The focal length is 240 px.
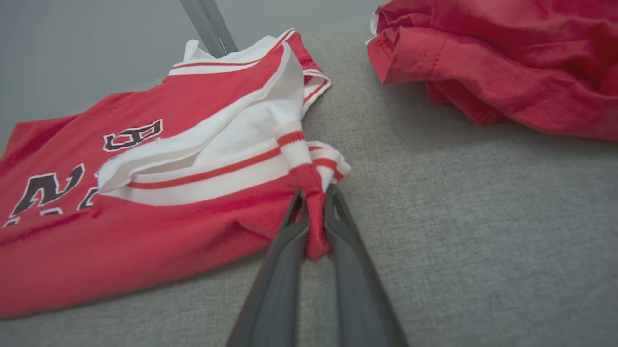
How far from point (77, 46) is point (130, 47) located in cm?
13.3

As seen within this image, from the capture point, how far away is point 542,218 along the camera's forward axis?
0.342 feet

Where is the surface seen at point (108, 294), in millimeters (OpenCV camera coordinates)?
(-108, 66, 123)

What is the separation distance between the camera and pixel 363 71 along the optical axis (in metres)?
0.203

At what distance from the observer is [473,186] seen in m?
0.119

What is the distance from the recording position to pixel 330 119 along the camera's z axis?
17.2 centimetres

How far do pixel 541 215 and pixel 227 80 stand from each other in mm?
240

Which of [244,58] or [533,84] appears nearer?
[533,84]

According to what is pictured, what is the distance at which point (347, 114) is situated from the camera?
171mm

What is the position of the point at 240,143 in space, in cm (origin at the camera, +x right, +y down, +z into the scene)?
(-3.4, -1.4, 11.7)

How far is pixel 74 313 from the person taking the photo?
0.412 feet

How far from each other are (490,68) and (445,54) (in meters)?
0.025

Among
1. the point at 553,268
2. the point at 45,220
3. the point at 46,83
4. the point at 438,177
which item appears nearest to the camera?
the point at 553,268

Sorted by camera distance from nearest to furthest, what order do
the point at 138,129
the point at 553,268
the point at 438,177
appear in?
the point at 553,268, the point at 438,177, the point at 138,129

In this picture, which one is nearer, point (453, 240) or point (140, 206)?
point (453, 240)

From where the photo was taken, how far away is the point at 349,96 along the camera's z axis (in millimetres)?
184

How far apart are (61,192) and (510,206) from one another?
0.979 feet

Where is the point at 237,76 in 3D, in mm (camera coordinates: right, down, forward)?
(-68, -89, 220)

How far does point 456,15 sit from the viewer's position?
4.09 inches

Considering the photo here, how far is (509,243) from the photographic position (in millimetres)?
102

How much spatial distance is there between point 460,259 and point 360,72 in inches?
6.38

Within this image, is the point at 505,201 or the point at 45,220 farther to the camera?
the point at 45,220

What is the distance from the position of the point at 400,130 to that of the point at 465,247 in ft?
0.253
